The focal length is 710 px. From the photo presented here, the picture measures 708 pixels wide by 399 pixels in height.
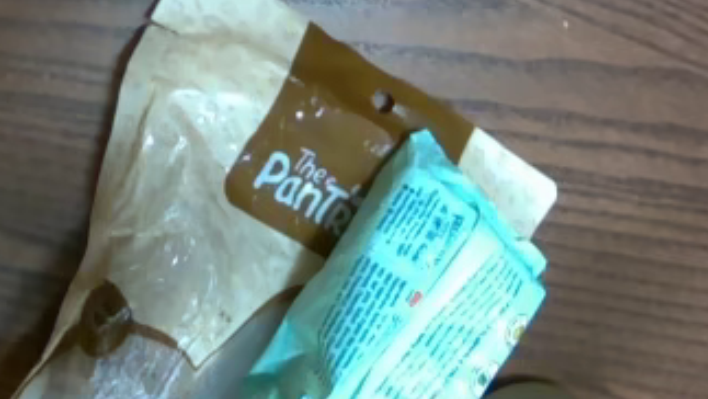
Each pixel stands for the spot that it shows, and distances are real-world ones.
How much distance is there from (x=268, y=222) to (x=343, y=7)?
72 millimetres

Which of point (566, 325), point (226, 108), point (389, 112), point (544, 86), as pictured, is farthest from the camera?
point (566, 325)

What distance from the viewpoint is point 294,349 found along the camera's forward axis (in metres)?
0.214

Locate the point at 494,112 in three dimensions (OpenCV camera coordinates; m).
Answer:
(0.046, -0.029, 0.258)

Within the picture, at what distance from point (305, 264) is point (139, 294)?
0.181 feet

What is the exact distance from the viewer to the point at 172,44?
0.674ft

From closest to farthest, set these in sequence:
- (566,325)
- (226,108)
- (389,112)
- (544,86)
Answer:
(226,108) → (389,112) → (544,86) → (566,325)

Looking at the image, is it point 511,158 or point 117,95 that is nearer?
point 117,95

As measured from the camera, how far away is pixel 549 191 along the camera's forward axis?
0.272m

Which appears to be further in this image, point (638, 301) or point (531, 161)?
point (638, 301)

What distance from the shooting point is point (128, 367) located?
19.9 cm

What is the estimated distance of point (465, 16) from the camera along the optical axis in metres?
0.246

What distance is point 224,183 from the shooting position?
210 millimetres

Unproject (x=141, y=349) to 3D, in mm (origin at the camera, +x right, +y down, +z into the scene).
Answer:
(-62, 44, 199)

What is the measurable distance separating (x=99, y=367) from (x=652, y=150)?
0.687 ft

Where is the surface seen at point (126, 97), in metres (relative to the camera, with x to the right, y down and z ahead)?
(-0.067, -0.030, 0.203)

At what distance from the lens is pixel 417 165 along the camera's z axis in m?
0.226

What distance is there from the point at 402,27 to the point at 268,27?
0.045 m

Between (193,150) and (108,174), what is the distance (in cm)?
2.8

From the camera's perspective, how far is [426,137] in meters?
0.234

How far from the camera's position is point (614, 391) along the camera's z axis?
306 millimetres

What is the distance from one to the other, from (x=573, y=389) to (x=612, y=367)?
0.018 metres

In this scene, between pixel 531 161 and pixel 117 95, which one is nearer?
pixel 117 95
